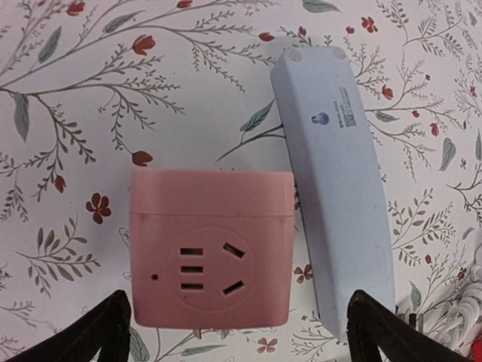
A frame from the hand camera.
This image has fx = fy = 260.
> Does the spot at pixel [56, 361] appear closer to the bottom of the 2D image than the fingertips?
yes
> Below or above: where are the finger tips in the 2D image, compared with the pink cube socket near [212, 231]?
below
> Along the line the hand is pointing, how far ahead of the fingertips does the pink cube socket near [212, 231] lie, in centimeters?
0.6 centimeters
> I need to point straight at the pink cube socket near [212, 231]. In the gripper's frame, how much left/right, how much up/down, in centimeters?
left by 0.9 centimeters, up by 3.5 centimeters
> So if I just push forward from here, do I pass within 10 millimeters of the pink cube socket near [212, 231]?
no
